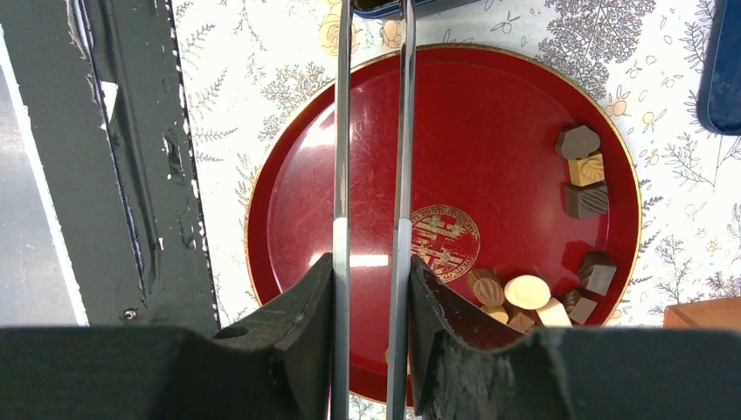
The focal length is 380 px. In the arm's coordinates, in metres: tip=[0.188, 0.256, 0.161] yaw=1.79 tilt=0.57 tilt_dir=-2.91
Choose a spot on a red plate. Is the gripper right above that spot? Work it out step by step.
Red plate: pixel (489, 114)
Spot straight below the gripper: (375, 178)
Error right in the picture ~ 0.084 m
Error up in the picture ~ 0.048 m
Picture right, in the arm's axes = (cos(yaw), sin(yaw)) = (cos(1.79), sin(1.79)) = (-0.217, 0.976)
Picture up, in the arm's axes = (-sin(yaw), cos(yaw)) = (-0.976, -0.217)
Move = error right * picture right + error up * picture up = 0.084 * (-0.217, 0.976) + 0.048 * (-0.976, -0.217) = (-0.065, 0.072) m
Goal = tip + move = (0.188, 0.256) + (-0.065, 0.072) = (0.123, 0.328) m
Length of the move = sqrt((-0.065)**2 + 0.072**2) = 0.097 m
Lined up (within 0.02 m)? 0.097 >= 0.02, so no
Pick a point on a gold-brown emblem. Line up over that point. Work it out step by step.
Gold-brown emblem: pixel (444, 241)
Spot straight below the gripper: (375, 178)
Error right in the picture ~ 0.056 m
Error up in the picture ~ -0.052 m
Picture right, in the arm's axes = (cos(yaw), sin(yaw)) = (cos(1.79), sin(1.79)) = (-0.217, 0.976)
Picture up, in the arm's axes = (-sin(yaw), cos(yaw)) = (-0.976, -0.217)
Move = error right * picture right + error up * picture up = 0.056 * (-0.217, 0.976) + (-0.052) * (-0.976, -0.217) = (0.039, 0.066) m
Goal = tip + move = (0.188, 0.256) + (0.039, 0.066) = (0.227, 0.322) m
Length of the move = sqrt(0.039**2 + 0.066**2) = 0.077 m
Lined up to begin with (within 0.02 m)? 0.077 >= 0.02, so no
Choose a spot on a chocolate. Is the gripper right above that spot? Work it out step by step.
Chocolate: pixel (586, 199)
Spot straight below the gripper: (375, 178)
Error right in the picture ~ 0.159 m
Error up in the picture ~ -0.014 m
Picture right, in the arm's axes = (cos(yaw), sin(yaw)) = (cos(1.79), sin(1.79)) = (-0.217, 0.976)
Picture up, in the arm's axes = (-sin(yaw), cos(yaw)) = (-0.976, -0.217)
Move = error right * picture right + error up * picture up = 0.159 * (-0.217, 0.976) + (-0.014) * (-0.976, -0.217) = (-0.021, 0.158) m
Goal = tip + move = (0.188, 0.256) + (-0.021, 0.158) = (0.167, 0.414) m
Length of the move = sqrt((-0.021)**2 + 0.158**2) = 0.159 m
Lined up (within 0.02 m)? 0.159 >= 0.02, so no
